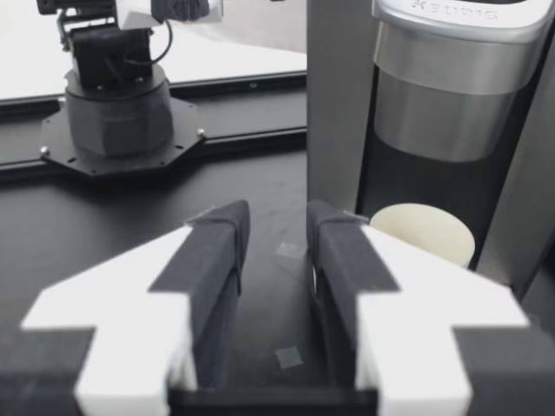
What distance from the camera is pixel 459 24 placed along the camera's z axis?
1.000ft

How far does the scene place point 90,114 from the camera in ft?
2.076

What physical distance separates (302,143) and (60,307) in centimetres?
70.3

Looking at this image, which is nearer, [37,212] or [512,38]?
[512,38]

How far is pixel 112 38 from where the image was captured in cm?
61.1

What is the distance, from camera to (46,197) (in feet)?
2.115

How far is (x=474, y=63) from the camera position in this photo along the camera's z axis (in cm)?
31.6

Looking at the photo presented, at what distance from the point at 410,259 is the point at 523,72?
287 millimetres

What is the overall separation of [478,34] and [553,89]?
0.108m

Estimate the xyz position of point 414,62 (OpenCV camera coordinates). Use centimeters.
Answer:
(8.2, -8.7, 33.1)

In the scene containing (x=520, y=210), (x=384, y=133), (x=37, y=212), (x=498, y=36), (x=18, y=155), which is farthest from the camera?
(x=18, y=155)

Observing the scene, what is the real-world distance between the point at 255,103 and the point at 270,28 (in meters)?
0.236

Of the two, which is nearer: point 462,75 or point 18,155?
point 462,75

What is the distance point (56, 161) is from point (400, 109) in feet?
1.469

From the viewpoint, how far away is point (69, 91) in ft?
2.071

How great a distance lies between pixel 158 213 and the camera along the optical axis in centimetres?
62.7

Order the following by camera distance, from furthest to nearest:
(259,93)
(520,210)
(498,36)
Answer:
(259,93) → (520,210) → (498,36)

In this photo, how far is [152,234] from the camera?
597 mm

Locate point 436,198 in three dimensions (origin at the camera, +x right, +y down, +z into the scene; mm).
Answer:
(138, -8, 481)

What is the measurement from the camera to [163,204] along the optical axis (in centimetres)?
64.0

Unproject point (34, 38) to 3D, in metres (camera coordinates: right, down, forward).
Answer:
(-0.424, -0.296, 0.967)

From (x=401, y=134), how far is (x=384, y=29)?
6.8 centimetres

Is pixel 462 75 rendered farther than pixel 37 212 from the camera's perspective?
No
